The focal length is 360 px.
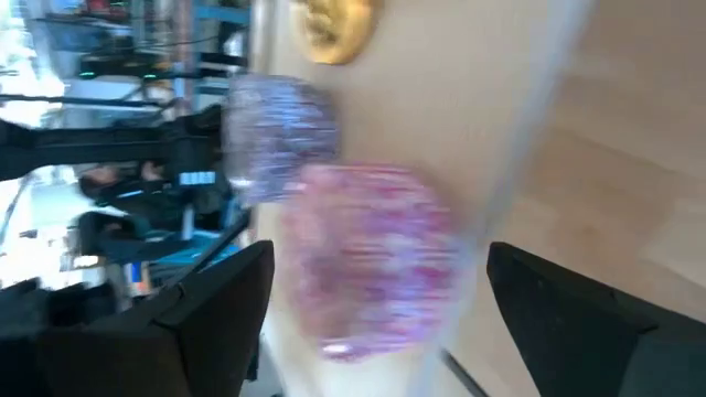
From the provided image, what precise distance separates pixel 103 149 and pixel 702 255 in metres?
0.611

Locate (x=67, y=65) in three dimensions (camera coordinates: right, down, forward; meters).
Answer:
(-2.131, -0.980, 2.666)

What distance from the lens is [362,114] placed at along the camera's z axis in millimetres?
152

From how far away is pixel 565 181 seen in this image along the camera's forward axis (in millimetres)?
224

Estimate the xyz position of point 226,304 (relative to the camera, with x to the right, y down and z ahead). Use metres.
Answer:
(-0.026, 0.023, 0.075)

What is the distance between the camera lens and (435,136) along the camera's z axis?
11.7 cm

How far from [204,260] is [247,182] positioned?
57.9 cm

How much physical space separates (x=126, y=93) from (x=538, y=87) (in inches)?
124.06

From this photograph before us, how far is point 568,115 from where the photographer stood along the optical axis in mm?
219

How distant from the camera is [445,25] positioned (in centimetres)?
11.0

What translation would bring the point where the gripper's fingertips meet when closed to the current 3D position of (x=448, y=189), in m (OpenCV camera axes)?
(0.020, -0.021, 0.005)

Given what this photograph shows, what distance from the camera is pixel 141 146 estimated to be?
0.516 m

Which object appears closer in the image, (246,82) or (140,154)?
(246,82)

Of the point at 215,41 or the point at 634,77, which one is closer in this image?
the point at 634,77

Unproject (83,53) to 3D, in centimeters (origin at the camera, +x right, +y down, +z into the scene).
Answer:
(-199.7, -106.2, 264.1)

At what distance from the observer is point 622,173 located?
0.647 feet

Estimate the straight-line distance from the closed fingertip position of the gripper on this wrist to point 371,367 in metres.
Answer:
0.080

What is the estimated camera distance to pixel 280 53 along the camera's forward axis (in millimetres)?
225

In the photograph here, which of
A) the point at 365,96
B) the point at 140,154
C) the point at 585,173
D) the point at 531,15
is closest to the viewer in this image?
the point at 531,15

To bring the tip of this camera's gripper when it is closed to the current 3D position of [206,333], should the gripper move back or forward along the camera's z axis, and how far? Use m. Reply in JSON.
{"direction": "back", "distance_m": 0.042}

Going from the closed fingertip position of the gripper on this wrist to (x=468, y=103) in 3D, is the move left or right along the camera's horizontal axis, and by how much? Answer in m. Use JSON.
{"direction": "right", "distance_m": 0.024}

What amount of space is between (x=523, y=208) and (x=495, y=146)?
0.571 ft

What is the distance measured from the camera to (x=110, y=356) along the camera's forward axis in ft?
0.145

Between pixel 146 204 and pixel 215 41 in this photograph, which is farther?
pixel 215 41

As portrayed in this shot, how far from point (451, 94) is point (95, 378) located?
10.5 cm

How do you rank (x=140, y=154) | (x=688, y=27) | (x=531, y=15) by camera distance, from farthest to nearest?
(x=140, y=154), (x=688, y=27), (x=531, y=15)

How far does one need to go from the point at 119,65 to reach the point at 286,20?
2.553m
